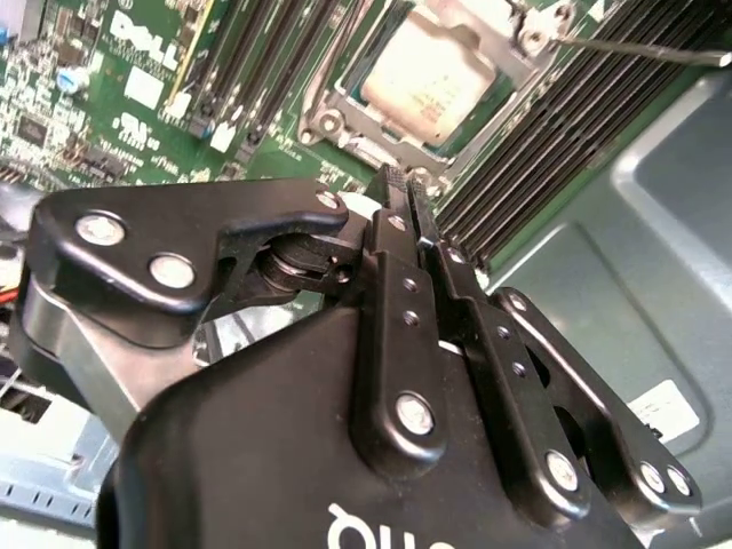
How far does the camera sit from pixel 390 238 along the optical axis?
12.0cm

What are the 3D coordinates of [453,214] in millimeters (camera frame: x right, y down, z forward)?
(44, -28, 221)

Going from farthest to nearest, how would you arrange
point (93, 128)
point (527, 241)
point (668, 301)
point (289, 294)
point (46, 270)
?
1. point (527, 241)
2. point (93, 128)
3. point (668, 301)
4. point (289, 294)
5. point (46, 270)

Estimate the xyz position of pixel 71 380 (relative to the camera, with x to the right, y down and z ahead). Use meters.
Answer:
(-0.051, 0.019, 0.079)

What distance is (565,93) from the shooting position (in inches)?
7.40

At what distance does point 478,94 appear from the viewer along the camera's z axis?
18.3 cm

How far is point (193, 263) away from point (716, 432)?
5.60 inches

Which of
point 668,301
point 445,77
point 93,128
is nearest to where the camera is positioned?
point 668,301

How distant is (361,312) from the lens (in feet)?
0.31

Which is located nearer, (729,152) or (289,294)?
(289,294)

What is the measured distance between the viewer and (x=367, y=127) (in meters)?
0.19

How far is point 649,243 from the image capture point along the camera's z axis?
171 millimetres

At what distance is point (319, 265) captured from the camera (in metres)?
0.12

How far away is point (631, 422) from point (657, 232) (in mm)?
99

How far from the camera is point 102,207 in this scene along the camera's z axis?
75 mm

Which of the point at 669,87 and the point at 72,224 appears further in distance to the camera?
the point at 669,87

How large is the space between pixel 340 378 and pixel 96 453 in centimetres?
18.9

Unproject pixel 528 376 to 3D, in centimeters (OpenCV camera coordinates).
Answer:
(3.3, 2.1, 9.0)

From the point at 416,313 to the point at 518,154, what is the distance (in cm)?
14.1

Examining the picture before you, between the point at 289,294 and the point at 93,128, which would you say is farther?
the point at 93,128

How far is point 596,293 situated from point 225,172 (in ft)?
0.56

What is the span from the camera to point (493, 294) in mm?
132

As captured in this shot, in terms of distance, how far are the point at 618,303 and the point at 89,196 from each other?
17.3cm
